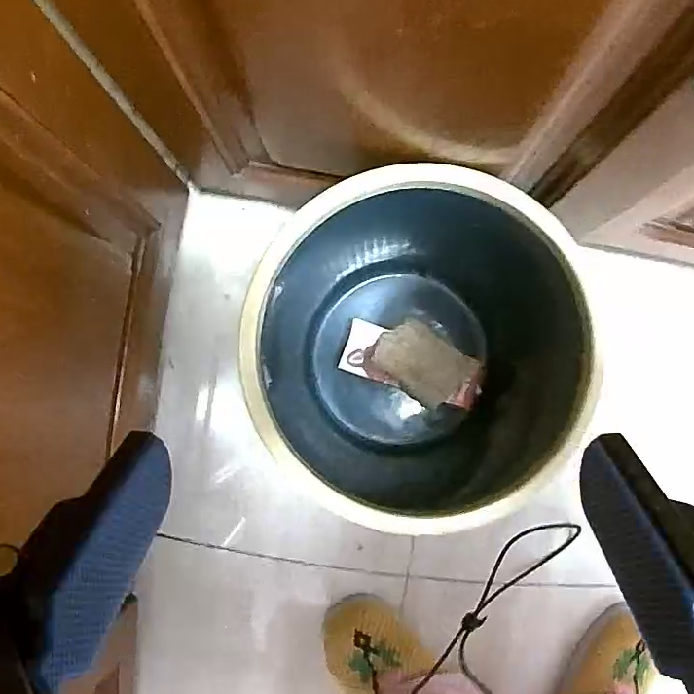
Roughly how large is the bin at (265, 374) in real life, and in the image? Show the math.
Physical size ≈ 23.5 cm
Edges: (360, 175), (477, 525)
Apparent size = √((477 - 360)² + (525 - 175)²) = 369 px
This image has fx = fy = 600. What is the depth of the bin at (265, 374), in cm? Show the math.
Depth = focal length · physical size / apparent size = 600 · 23.5 / 369 = 38.2 cm
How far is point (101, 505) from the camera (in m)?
0.087
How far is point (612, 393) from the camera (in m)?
0.577
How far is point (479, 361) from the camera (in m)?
0.555
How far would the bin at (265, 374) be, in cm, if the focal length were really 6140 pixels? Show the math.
Depth = focal length · physical size / apparent size = 6140 · 23.5 / 369 = 391.0 cm
